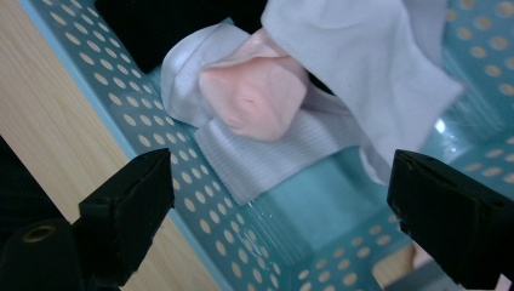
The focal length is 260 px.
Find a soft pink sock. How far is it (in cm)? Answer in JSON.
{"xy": [251, 98], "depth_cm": 18.3}
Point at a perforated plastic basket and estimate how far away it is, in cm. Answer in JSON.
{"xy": [183, 182], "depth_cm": 16.0}
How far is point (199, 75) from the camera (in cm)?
18.1
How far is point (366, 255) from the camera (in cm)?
16.6
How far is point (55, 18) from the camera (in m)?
0.15
